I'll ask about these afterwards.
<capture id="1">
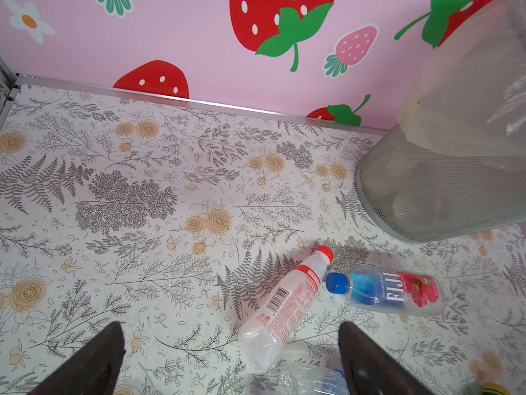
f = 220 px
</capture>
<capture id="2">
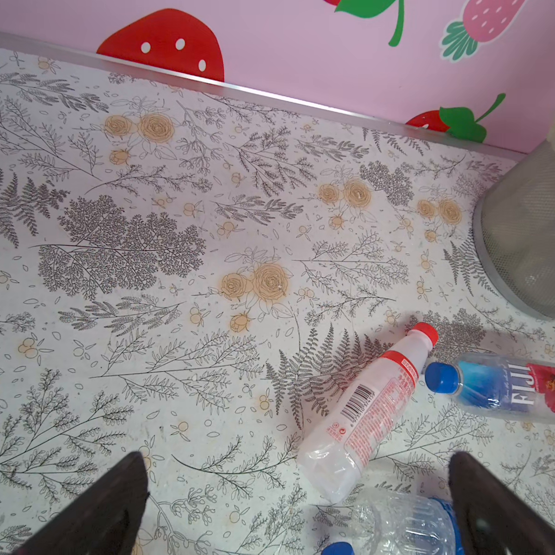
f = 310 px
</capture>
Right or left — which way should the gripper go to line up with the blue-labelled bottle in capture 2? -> right
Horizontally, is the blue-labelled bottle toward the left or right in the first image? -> right
